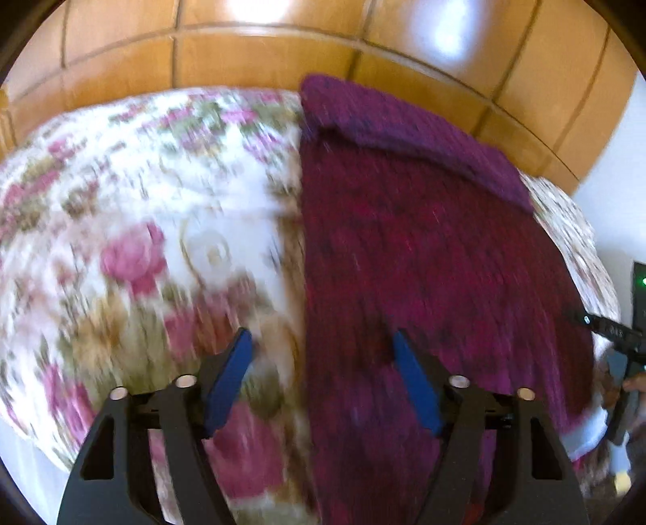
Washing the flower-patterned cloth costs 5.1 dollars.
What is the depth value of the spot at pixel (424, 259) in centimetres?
17.5
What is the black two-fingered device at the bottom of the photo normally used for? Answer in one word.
Gripping
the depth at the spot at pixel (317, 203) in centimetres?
18.4
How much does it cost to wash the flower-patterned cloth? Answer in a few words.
5.1 dollars
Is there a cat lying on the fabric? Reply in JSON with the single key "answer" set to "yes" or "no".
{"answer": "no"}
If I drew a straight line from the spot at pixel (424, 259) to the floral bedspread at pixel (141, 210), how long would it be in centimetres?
23.1
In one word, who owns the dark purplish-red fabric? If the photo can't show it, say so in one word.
Unknown
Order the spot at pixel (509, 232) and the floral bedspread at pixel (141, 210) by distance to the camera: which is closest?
floral bedspread at pixel (141, 210)
